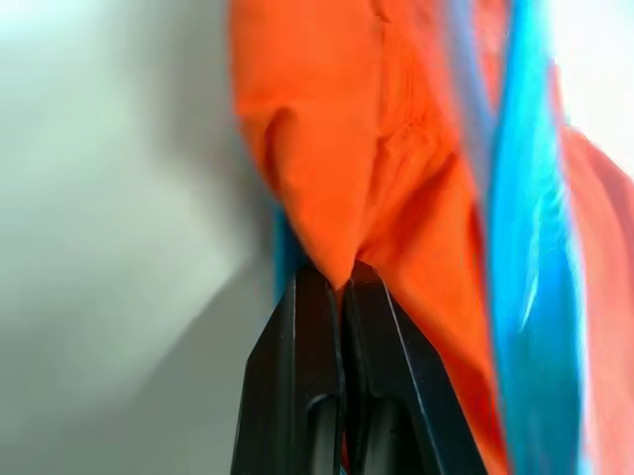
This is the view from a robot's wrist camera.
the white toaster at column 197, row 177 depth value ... Not in the image
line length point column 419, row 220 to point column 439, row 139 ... 1.3 inches
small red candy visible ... N
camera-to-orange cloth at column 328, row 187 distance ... 3.5 inches
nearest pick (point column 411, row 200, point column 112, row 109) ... Point column 112, row 109
